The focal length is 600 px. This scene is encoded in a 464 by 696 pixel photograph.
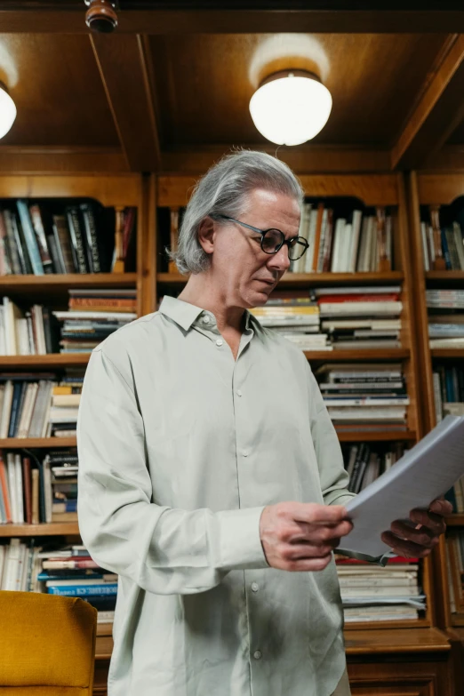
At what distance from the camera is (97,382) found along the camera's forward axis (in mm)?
1000

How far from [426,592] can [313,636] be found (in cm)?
123

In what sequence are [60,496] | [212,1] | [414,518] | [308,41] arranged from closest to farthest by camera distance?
1. [414,518]
2. [212,1]
3. [308,41]
4. [60,496]

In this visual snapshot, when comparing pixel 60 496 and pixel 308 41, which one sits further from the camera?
pixel 60 496

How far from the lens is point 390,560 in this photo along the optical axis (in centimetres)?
208

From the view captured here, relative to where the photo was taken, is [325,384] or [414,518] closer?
[414,518]

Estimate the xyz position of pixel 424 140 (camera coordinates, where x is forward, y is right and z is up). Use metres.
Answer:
(2.13, 0.68, 0.73)

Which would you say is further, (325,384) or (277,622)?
(325,384)

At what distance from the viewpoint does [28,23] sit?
1.54 m

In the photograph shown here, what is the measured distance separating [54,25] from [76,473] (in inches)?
55.3

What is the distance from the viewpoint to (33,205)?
229 centimetres

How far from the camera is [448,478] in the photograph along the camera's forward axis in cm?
87

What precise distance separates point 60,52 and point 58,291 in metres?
0.86

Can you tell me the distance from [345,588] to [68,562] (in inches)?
37.5

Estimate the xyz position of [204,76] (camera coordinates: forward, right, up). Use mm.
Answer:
(1948, -90, 878)

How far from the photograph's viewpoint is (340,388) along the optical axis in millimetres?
2207

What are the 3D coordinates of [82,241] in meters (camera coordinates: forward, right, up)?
(2.28, -0.56, 0.40)

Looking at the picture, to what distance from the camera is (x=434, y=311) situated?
2342 millimetres

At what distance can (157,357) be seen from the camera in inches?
42.4

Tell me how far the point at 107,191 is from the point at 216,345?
4.45 ft

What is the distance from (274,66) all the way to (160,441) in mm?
1401

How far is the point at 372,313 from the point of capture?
89.2 inches

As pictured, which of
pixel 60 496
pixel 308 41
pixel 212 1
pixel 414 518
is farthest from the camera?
pixel 60 496
